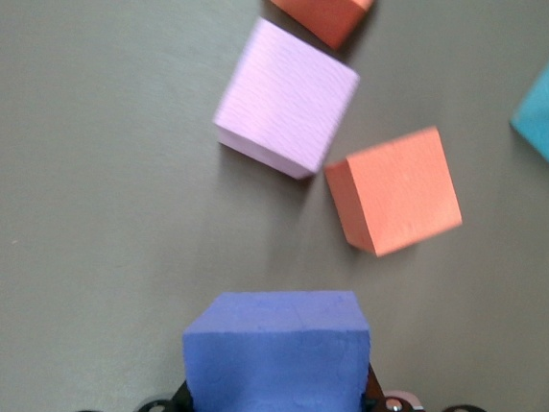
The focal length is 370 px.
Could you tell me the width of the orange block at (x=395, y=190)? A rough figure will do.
80 millimeters

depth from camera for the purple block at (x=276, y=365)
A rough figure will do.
121 millimeters

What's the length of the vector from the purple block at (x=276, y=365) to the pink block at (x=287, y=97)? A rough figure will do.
141 millimeters

